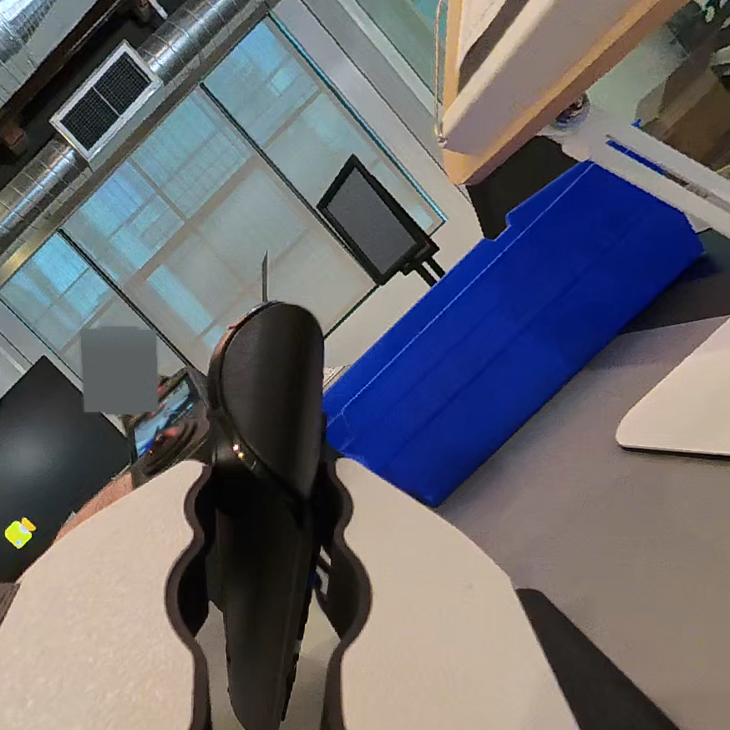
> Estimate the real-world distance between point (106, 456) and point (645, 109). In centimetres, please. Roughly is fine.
approx 400 centimetres
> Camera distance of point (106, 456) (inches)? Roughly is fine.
It's 149 inches away.
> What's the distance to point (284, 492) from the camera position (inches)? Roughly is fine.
Roughly 4 inches from the viewpoint.
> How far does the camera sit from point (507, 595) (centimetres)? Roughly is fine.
Maybe 9 centimetres.
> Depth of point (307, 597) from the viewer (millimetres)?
The camera is 119 millimetres from point (307, 597).
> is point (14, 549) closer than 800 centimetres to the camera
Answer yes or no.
yes
